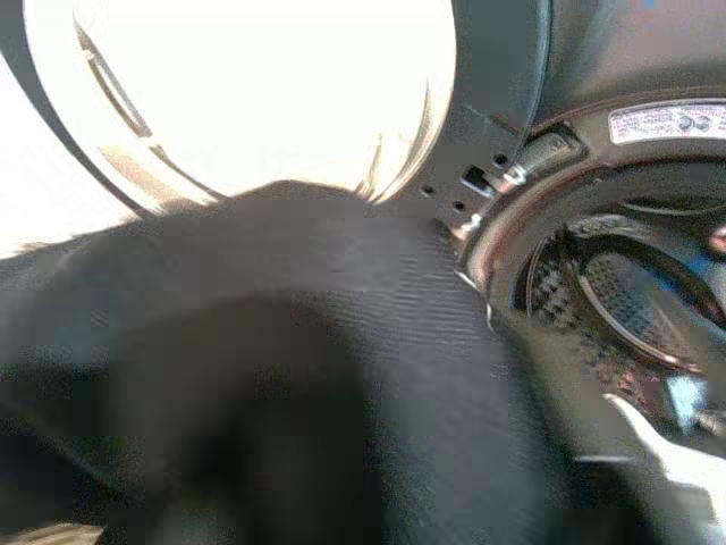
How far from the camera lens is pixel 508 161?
0.35 meters

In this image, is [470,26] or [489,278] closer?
[470,26]

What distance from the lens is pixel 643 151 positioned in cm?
32.6

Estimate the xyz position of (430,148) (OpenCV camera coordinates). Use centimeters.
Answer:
(5.5, -10.0, 35.2)

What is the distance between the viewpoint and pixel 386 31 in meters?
0.30

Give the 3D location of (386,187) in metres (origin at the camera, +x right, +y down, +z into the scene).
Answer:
(0.022, -0.075, 0.382)

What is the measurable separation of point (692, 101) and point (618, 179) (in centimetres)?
6.8

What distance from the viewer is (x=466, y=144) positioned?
34.7cm

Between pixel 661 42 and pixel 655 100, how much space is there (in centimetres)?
3.6

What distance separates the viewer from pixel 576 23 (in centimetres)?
31.5

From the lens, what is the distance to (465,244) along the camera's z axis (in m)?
0.44

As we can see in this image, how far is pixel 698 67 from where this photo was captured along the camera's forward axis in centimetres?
28.7

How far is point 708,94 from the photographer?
288mm

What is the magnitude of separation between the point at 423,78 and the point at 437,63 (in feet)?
0.05

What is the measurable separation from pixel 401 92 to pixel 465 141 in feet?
0.21

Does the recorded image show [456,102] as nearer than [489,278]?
Yes

